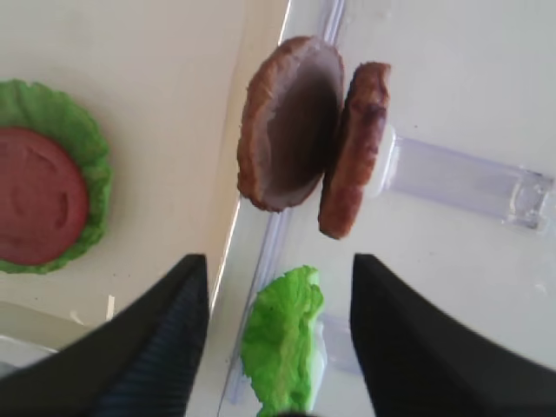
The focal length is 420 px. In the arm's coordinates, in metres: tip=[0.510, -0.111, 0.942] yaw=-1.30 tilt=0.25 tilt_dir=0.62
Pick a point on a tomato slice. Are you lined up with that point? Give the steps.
Tomato slice: pixel (43, 187)
Where the gripper would land: (296, 209)
Offset right in the picture ~ -0.151 m
Offset up in the picture ~ 0.010 m
Picture right, in the arm's axes = (cos(yaw), sin(yaw)) = (cos(-1.30), sin(-1.30)) = (0.267, -0.964)
Picture up, in the arm's axes = (-sin(yaw), cos(yaw)) = (0.964, 0.267)
Move = offset right * picture right + offset up * picture up = -0.151 * (0.267, -0.964) + 0.010 * (0.964, 0.267) = (-0.031, 0.148) m
Goal = tip + move = (0.510, -0.111) + (-0.031, 0.148) = (0.479, 0.037) m
Length of the move = sqrt((-0.031)**2 + 0.148**2) = 0.151 m
Lined up (within 0.02 m)? 0.151 >= 0.02, so no
